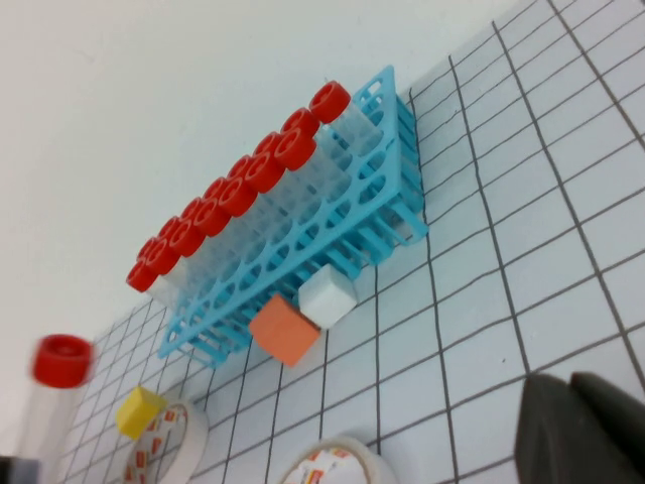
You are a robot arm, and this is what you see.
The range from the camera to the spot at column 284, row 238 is 49.2 cm.
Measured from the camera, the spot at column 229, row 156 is 70.5 cm away.
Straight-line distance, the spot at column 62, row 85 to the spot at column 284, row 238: 33.9 cm.
